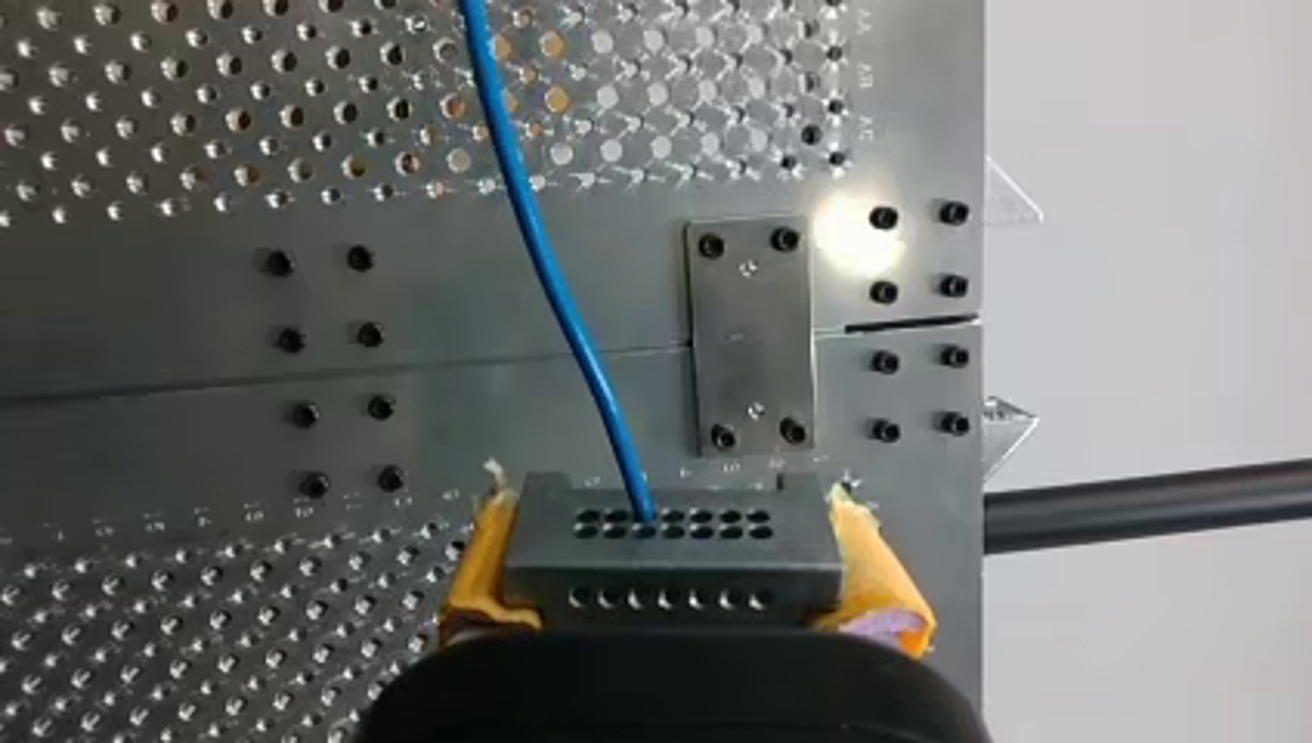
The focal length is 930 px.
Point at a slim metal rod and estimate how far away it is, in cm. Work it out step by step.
Pixel: (1195, 503)
Edge pixels: (1144, 477), (1150, 532)
Apparent span = sqrt((1150 - 1144)^2 + (532 - 477)^2) = 55 px
Actual span ≈ 2.7 cm
Distance from the camera = focal length * actual span / apparent span = 930 * 2.7 / 55 = 45.7 cm
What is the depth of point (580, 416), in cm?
39.0
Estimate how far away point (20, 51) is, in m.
0.34
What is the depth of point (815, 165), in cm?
37.8
